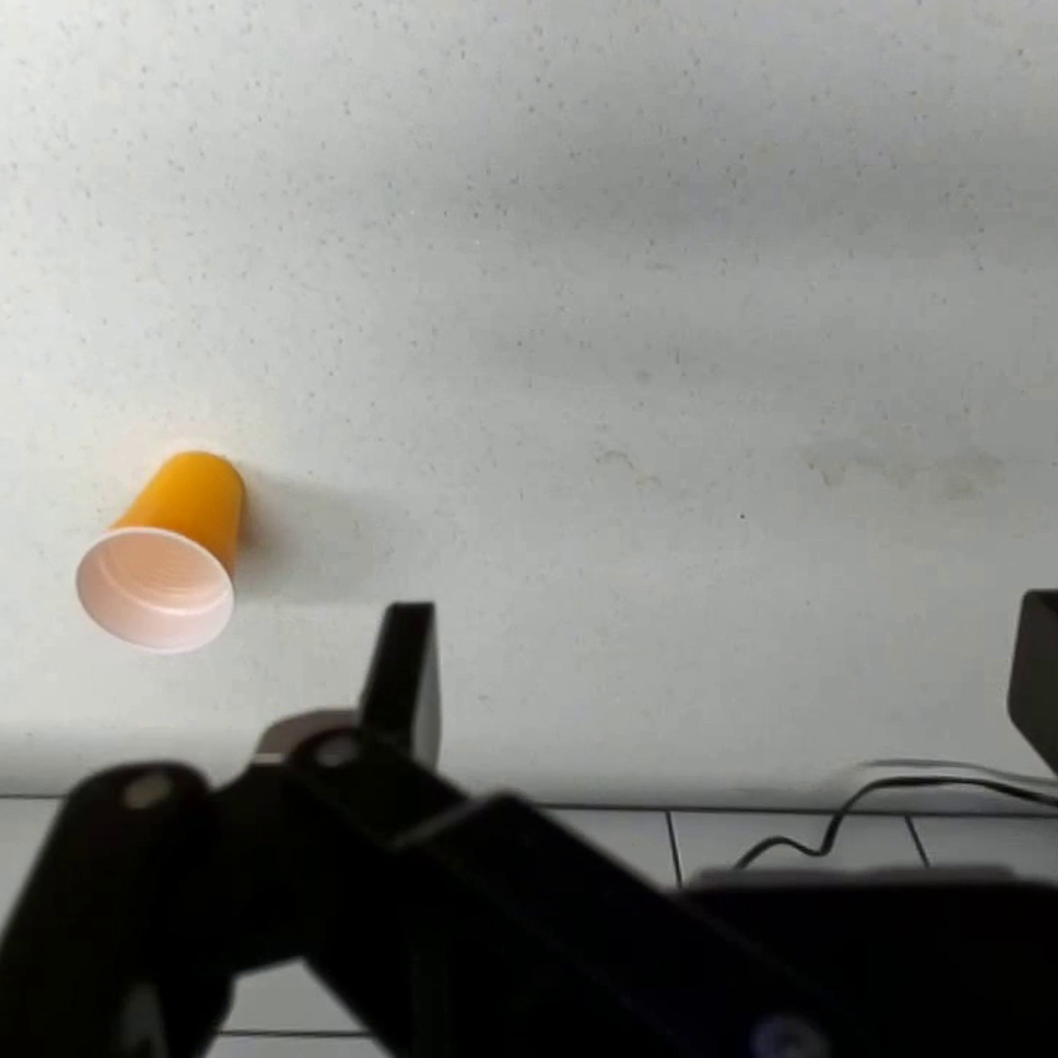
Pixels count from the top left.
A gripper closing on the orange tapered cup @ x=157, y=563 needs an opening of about 3.3 in.
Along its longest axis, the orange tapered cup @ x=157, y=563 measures 4.8 in.
